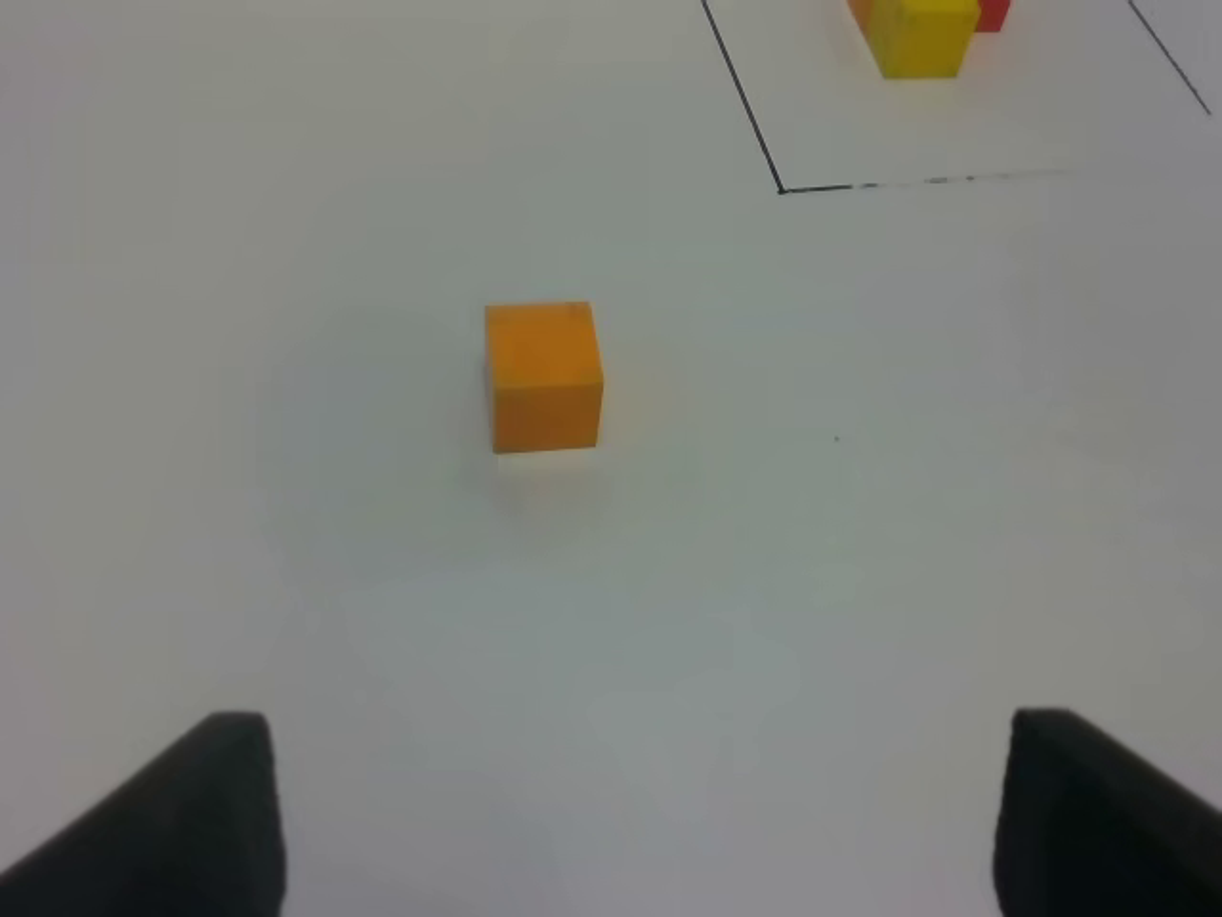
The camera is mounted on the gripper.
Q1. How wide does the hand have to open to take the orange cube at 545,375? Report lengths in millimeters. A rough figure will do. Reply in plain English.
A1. 40 mm or so.

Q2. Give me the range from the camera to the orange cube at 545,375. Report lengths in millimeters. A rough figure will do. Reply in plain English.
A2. That's 409 mm.

